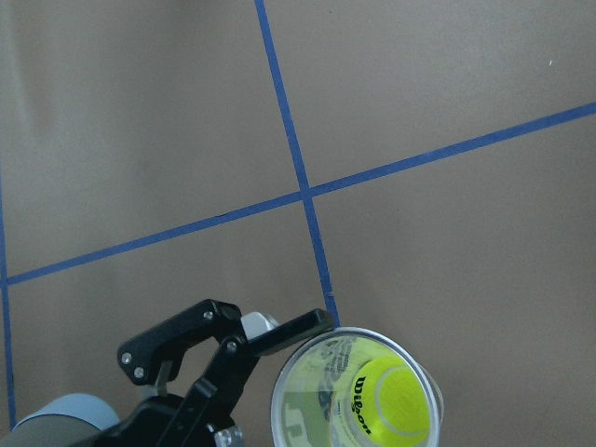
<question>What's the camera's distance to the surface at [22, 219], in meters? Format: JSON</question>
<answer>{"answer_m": 0.541}</answer>
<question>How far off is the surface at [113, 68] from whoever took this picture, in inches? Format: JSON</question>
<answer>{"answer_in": 21.1}</answer>
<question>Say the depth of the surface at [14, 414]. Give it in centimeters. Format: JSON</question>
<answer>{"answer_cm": 50.3}</answer>
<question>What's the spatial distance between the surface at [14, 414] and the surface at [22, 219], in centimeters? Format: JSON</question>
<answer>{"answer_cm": 23.4}</answer>
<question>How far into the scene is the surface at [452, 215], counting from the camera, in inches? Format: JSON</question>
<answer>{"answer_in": 15.6}</answer>
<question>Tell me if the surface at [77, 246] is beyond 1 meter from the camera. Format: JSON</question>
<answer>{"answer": false}</answer>
